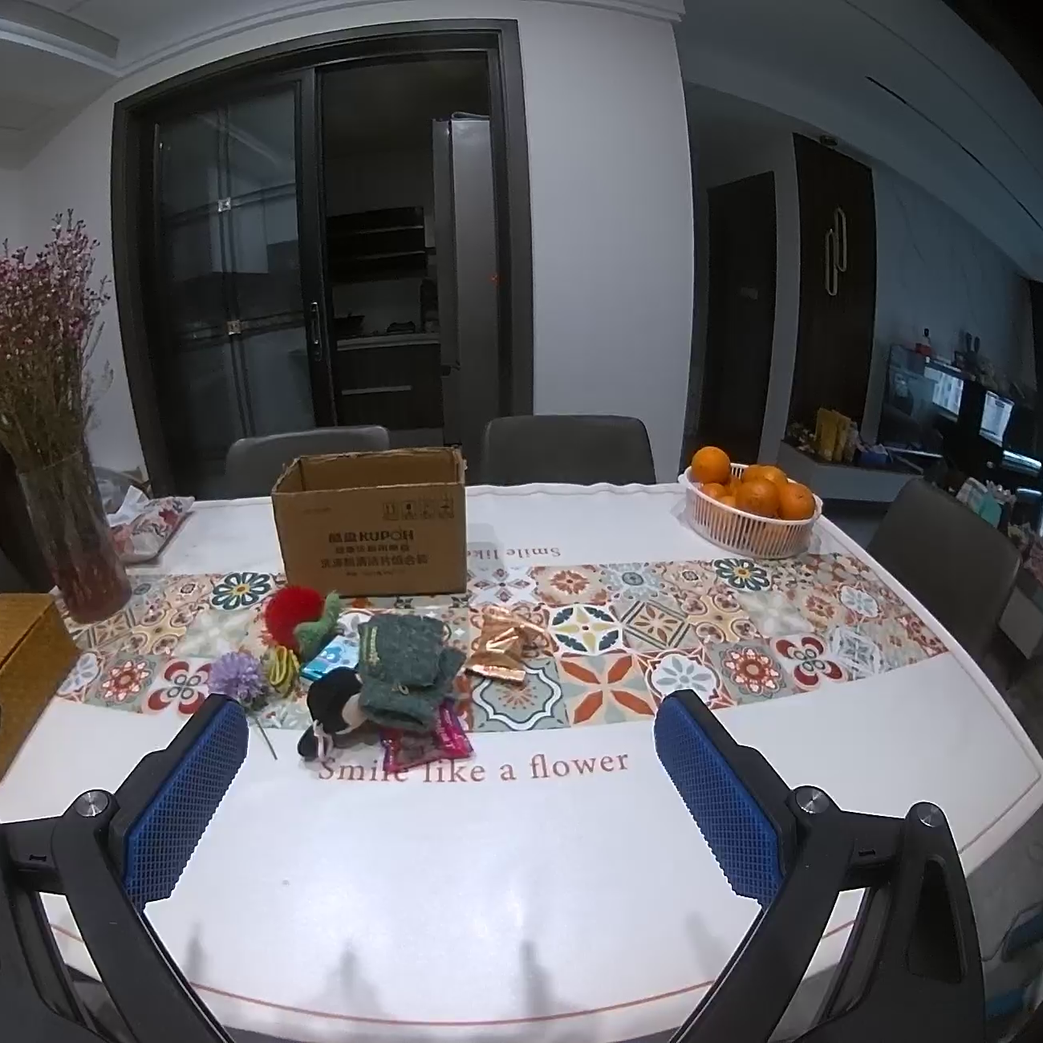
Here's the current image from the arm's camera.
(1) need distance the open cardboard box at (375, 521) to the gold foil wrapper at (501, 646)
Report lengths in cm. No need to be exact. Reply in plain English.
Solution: It's about 21 centimetres.
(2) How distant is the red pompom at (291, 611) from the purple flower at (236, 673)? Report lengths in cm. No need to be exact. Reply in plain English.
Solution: Somewhere around 10 centimetres.
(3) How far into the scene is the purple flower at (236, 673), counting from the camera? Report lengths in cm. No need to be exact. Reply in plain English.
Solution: The purple flower at (236, 673) sits about 44 centimetres away.
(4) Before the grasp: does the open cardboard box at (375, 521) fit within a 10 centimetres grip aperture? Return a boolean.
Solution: false
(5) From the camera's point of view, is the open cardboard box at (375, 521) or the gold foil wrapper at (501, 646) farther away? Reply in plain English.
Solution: The open cardboard box sits farther back.
